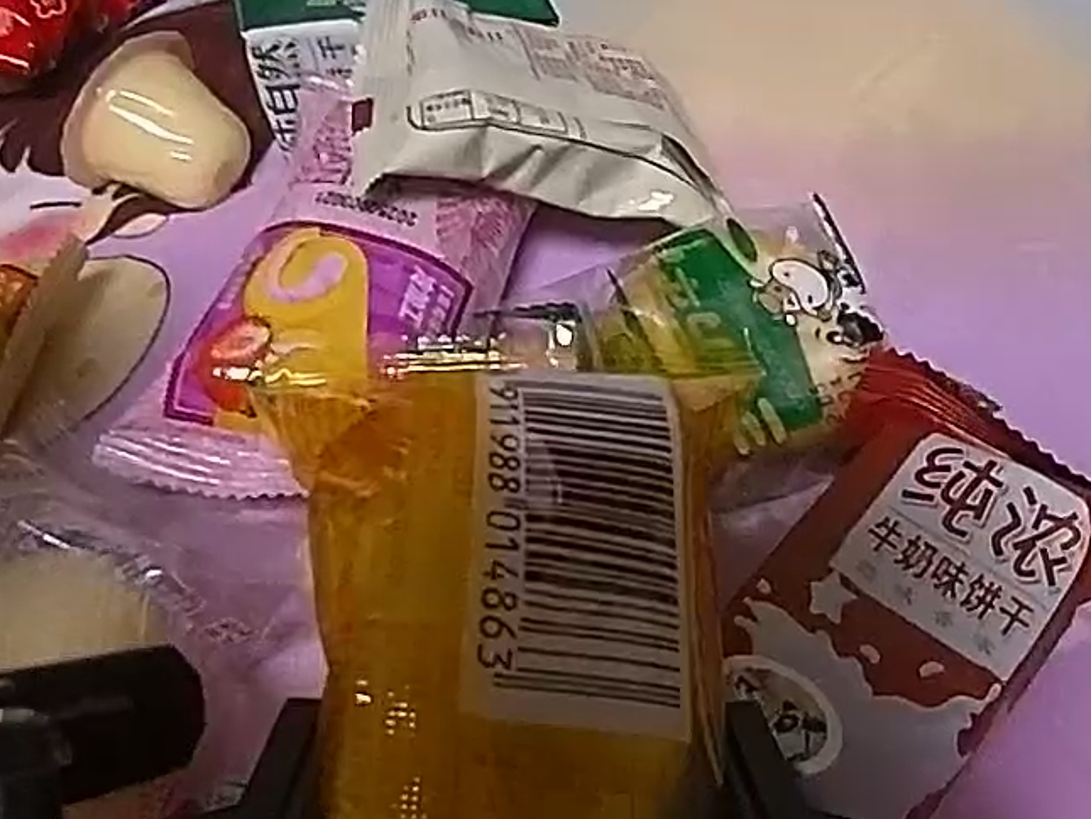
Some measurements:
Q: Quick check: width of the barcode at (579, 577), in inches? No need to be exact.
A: approximately 1 inch
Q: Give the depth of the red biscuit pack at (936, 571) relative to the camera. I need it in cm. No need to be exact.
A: approximately 14 centimeters
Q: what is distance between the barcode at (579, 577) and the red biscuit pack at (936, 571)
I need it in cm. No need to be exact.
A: approximately 6 centimeters
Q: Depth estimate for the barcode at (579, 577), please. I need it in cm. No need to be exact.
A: approximately 11 centimeters
